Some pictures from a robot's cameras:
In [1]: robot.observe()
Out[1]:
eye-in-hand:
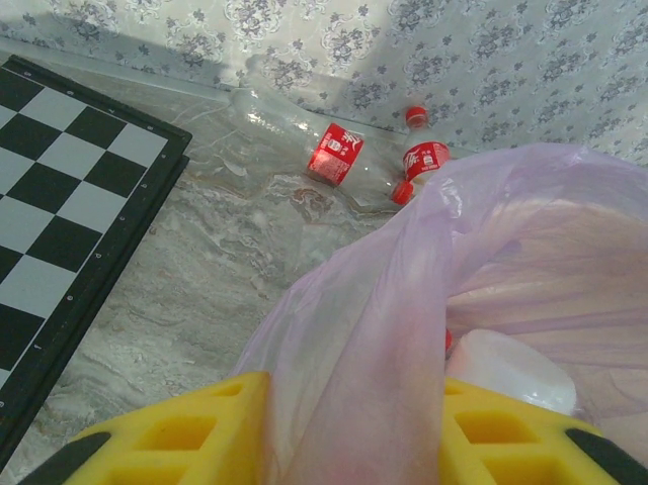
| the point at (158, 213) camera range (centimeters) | 40.3 |
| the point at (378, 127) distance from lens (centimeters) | 61.1 |
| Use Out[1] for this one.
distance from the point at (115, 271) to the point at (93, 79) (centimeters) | 24.7 |
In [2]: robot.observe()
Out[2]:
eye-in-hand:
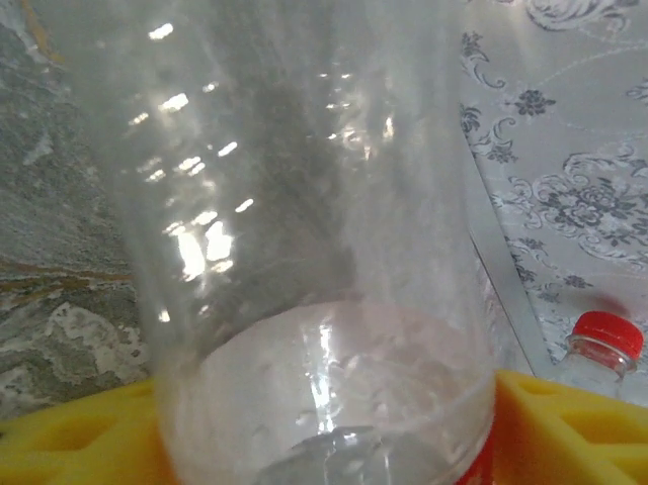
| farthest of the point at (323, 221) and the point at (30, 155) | point at (323, 221) |
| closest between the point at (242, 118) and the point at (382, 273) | point at (242, 118) |
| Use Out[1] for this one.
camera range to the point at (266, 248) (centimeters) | 43.0 |
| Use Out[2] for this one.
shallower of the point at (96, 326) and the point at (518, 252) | point at (96, 326) |
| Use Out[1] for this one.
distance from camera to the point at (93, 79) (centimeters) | 45.1 |
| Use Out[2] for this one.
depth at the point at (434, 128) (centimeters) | 14.6 |
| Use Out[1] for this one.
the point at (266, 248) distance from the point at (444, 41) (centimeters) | 33.9 |
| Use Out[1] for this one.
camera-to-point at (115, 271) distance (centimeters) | 35.4 |
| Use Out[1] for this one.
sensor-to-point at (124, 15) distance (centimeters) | 43.7 |
